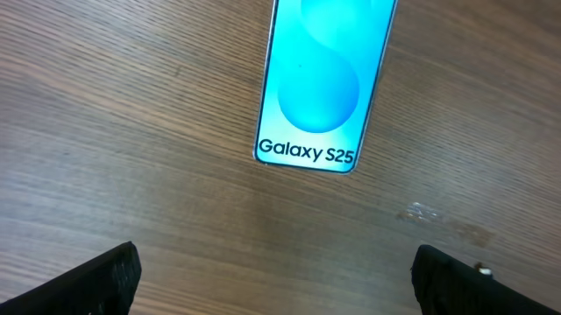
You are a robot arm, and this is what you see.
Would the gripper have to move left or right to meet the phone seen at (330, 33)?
right
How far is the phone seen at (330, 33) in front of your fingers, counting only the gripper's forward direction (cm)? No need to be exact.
roughly 11 cm
